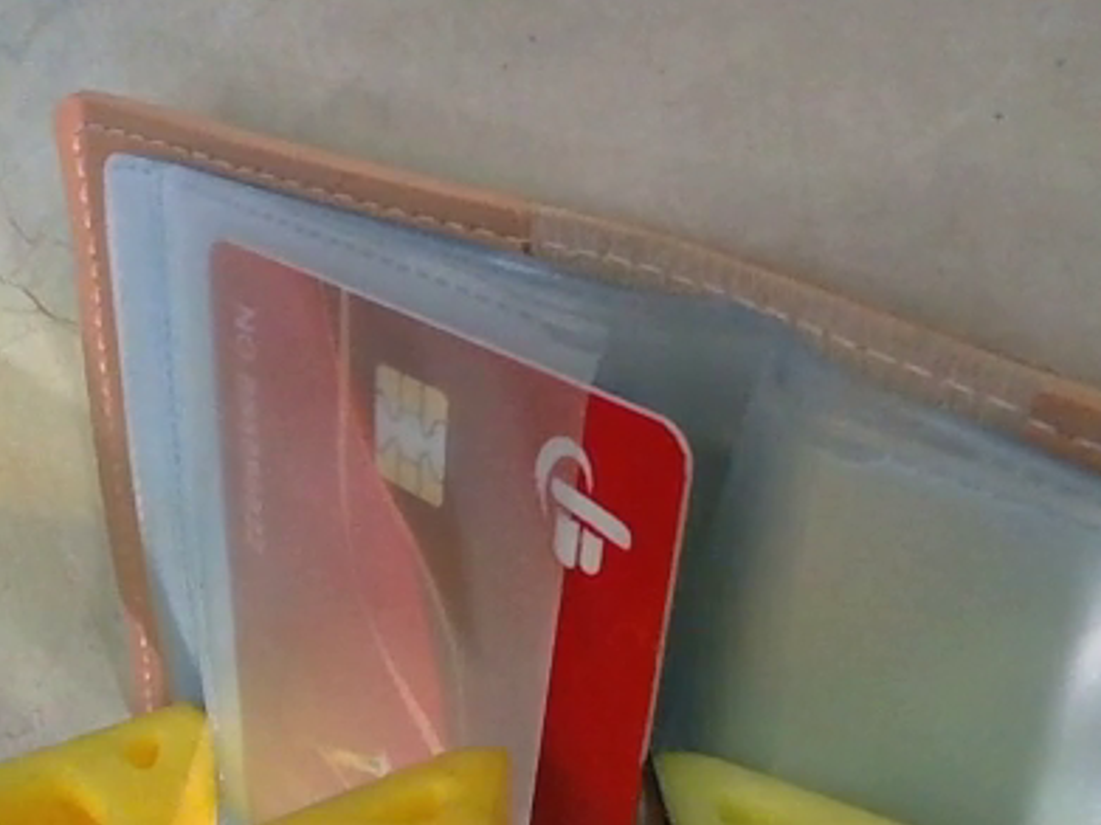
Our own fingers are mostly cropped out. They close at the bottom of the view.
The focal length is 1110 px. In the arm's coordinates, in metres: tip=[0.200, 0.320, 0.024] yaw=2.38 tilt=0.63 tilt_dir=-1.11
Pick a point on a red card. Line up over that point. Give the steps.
Red card: pixel (618, 558)
Where the gripper would land: (579, 807)
Offset right in the image ≈ 0.005 m
Offset up in the image ≈ 0.024 m
Image right, in the arm's axes = (cos(yaw), sin(yaw)) = (cos(2.38), sin(2.38)) = (-0.724, 0.690)
Image up, in the arm's axes = (-sin(yaw), cos(yaw)) = (-0.690, -0.724)
Move = offset right × image right + offset up × image up = 0.005 × (-0.724, 0.690) + 0.024 × (-0.690, -0.724) = (-0.020, -0.014) m
New position = tip + move = (0.200, 0.320) + (-0.020, -0.014) = (0.180, 0.306) m
Distance to move = √((-0.020)² + (-0.014)²) = 0.024 m
Lined up already (within 0.02 m)? 0.024 ≥ 0.02, so no
